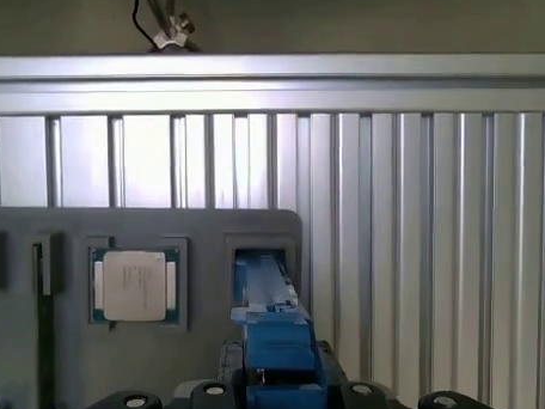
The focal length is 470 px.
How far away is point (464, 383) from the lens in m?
0.32

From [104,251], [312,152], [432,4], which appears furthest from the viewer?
[432,4]

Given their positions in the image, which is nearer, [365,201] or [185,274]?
[185,274]

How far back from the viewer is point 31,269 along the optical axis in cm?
26.0

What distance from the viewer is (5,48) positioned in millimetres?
1049

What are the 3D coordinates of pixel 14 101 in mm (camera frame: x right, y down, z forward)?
(-161, -65, 283)

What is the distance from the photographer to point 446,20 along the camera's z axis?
1.12m

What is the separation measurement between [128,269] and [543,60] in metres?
0.29

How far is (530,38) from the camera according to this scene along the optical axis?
1144 mm

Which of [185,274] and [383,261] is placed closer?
[185,274]

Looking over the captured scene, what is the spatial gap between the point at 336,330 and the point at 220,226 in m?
0.10

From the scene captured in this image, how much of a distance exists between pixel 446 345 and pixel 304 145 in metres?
0.16

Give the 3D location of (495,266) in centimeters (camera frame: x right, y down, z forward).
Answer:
(14.5, 4.0, 31.6)

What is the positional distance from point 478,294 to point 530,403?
0.270ft

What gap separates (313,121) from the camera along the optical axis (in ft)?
0.99

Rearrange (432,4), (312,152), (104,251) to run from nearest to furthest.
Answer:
(104,251), (312,152), (432,4)

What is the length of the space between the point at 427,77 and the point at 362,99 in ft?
0.14

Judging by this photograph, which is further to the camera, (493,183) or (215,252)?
(493,183)

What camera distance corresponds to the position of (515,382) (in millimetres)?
320

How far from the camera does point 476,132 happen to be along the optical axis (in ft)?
1.03

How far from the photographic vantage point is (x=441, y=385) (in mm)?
315

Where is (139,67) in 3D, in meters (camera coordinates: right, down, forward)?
(-0.083, -0.085, 0.289)

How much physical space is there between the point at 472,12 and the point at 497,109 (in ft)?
3.16
